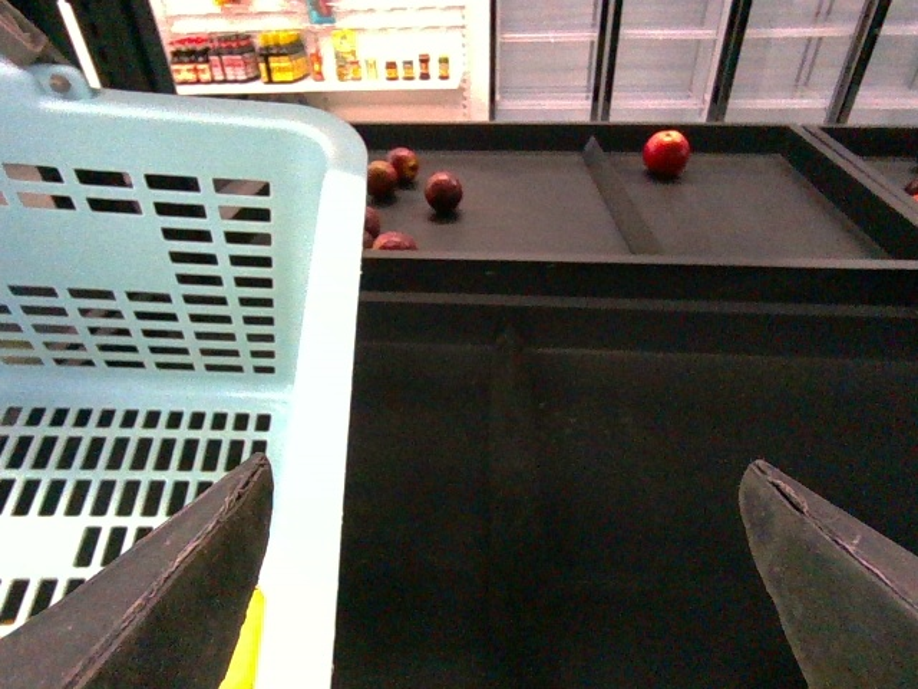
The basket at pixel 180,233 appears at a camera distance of twenty-nine centimetres.
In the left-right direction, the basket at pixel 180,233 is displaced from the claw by fifteen centimetres to the left.
